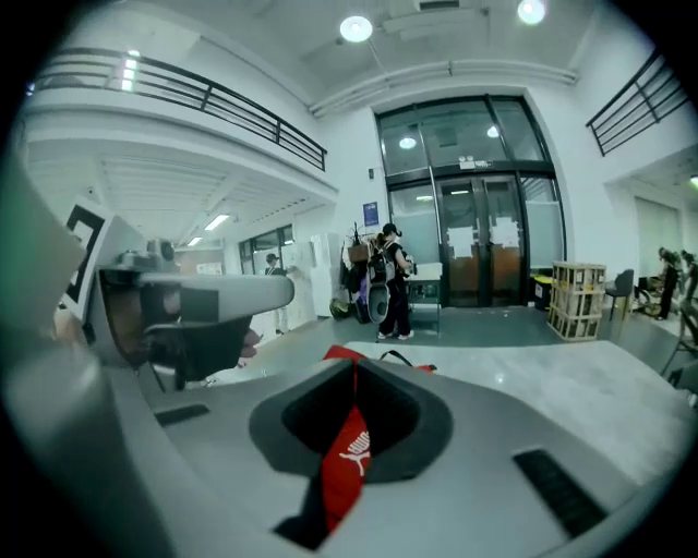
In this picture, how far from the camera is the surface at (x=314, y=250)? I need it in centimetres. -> I'd say 329.2 cm.
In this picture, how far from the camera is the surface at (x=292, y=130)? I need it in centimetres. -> I'd say 231.2 cm.
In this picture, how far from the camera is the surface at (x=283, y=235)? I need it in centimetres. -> I'd say 446.2 cm.
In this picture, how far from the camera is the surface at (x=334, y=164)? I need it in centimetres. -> I'd say 319.4 cm.
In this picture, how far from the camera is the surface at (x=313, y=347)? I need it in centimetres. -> I'd say 216.6 cm.
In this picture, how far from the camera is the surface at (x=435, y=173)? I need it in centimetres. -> I'd say 262.7 cm.
